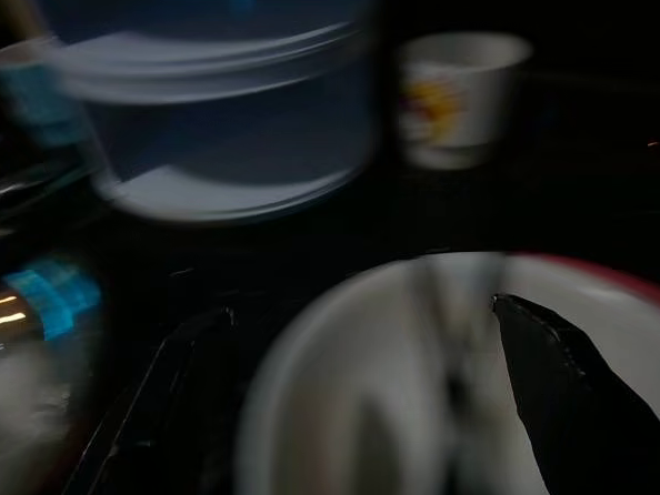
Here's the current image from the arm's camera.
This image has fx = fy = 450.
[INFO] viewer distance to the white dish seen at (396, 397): 0.18 m.
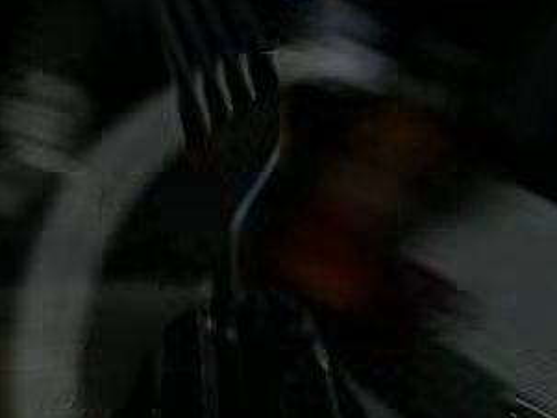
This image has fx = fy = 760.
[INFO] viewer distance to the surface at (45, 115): 0.48 m.
